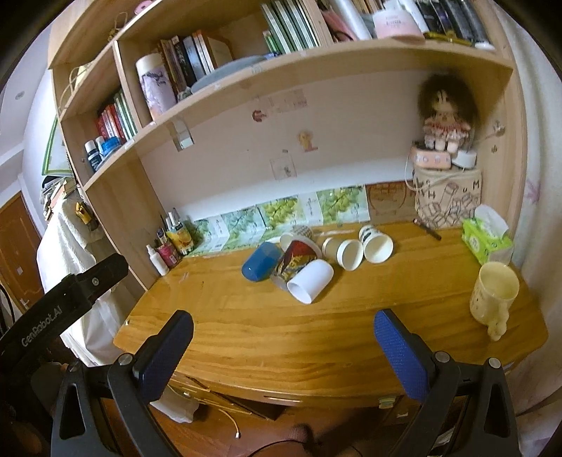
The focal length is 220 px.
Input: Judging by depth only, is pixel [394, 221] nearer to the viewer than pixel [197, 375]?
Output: Nope.
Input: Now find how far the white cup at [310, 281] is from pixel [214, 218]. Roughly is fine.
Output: Around 0.52 m.
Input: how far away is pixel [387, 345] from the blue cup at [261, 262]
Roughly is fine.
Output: It's about 0.47 m.
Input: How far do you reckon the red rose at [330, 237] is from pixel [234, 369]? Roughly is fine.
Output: I don't see a red rose.
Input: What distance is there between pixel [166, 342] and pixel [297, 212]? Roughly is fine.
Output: Close to 0.67 m.
